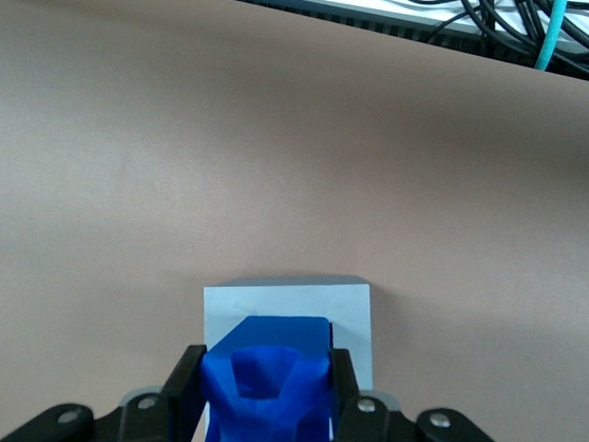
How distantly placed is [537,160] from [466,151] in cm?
5.1

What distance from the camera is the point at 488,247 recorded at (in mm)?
287

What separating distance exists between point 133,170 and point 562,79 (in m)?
0.322

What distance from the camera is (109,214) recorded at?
31.0 centimetres

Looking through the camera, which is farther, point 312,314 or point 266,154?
point 266,154

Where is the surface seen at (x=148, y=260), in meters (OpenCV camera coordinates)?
(-0.110, 0.029, 0.306)

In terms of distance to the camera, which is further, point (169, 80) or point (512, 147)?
point (169, 80)

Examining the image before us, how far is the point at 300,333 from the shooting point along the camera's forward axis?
6.62 inches

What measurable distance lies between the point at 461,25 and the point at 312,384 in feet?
0.968

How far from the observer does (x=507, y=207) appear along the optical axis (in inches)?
11.31

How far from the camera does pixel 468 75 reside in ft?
0.964

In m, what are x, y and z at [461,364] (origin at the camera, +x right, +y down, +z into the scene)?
(0.118, 0.101, 0.284)

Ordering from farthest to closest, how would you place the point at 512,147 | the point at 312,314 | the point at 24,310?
1. the point at 24,310
2. the point at 512,147
3. the point at 312,314

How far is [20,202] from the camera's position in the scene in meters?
0.316

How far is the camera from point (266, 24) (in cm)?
30.7

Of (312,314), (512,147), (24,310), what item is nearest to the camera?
(312,314)

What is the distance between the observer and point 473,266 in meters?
0.287

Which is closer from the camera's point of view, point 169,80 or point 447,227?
point 447,227

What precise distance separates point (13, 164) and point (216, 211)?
0.551 feet

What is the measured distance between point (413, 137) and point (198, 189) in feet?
0.533

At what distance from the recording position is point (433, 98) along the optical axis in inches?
11.61

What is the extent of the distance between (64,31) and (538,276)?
404 mm

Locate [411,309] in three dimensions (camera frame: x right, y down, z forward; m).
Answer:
(0.083, 0.063, 0.289)
